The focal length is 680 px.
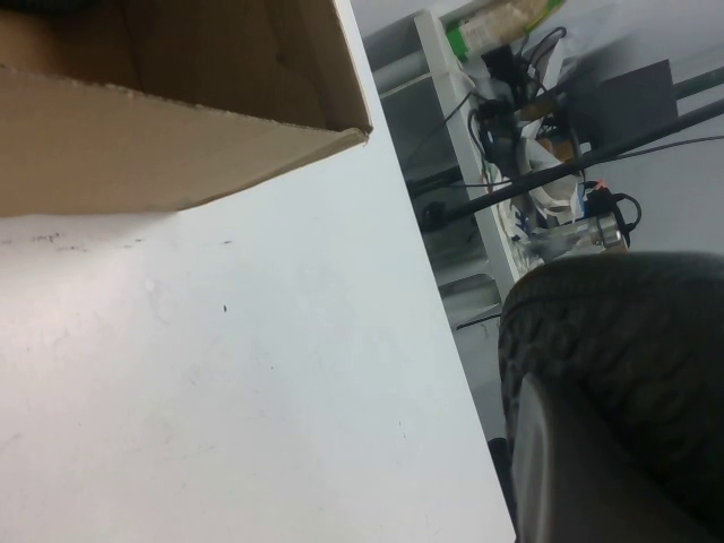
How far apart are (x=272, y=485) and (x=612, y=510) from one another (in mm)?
359

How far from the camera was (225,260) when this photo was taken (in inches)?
16.98

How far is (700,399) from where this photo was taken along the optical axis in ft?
0.276

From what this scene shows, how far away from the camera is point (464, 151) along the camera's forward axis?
147.5cm

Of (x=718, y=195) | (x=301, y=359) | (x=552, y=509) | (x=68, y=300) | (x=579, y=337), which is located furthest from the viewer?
(x=718, y=195)

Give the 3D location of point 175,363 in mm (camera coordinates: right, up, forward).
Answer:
(-96, -41, 364)

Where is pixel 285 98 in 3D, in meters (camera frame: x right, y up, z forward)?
(-0.038, 0.098, 0.357)

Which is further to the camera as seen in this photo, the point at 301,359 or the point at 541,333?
the point at 301,359

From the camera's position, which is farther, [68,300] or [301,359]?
[301,359]

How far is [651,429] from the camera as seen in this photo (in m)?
0.091

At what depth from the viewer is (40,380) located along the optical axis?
0.289m

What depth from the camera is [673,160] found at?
10.023 ft

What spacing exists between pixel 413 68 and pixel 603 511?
5.140 feet

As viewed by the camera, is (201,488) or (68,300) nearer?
(68,300)

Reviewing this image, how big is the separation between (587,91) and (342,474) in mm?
2047

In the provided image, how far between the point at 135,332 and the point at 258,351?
0.341ft

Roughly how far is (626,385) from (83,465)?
10.25 inches

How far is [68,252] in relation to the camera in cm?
32.1

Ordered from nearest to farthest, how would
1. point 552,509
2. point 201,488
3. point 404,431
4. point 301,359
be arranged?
point 552,509
point 201,488
point 301,359
point 404,431

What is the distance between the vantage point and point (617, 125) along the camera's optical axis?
221.3 centimetres

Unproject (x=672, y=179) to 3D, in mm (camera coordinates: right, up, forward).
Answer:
(1393, 478, 3070)

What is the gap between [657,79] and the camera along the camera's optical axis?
7.016ft

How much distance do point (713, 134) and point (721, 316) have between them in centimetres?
332.0
